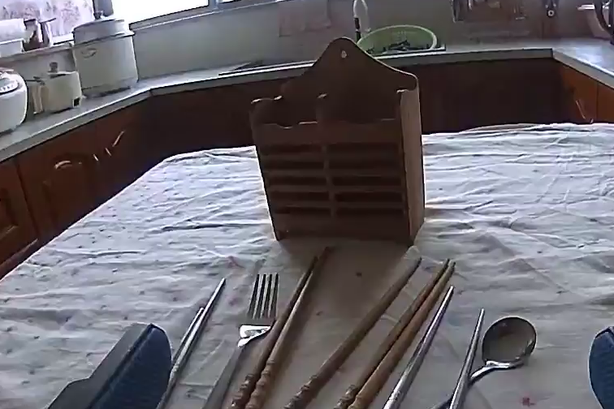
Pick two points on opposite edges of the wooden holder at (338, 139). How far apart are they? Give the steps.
Physical span ≈ 18.9 cm
Edges: (331, 42), (341, 236)
Apparent span = √((341 − 331)² + (236 − 42)²) = 194 px
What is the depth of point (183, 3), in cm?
230.5
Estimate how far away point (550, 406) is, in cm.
24.1
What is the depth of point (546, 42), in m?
1.657
